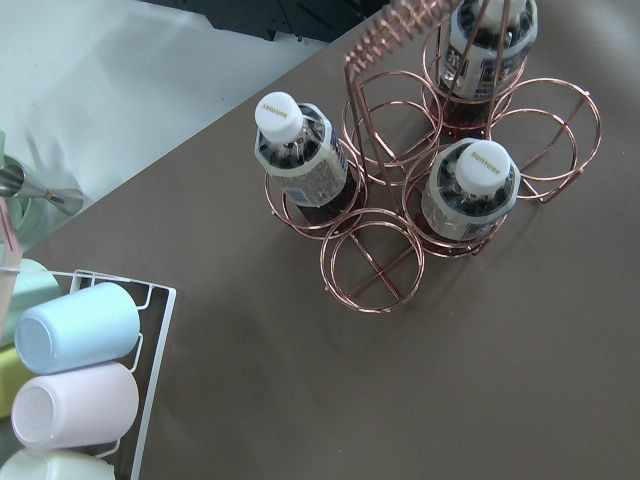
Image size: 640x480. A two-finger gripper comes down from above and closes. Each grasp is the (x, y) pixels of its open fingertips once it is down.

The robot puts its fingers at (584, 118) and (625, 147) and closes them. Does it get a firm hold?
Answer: No

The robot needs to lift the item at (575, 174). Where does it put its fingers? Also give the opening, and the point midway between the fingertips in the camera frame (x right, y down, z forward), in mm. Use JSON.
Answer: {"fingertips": [[559, 161], [586, 181]], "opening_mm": 31, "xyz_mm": [249, -70, 459]}

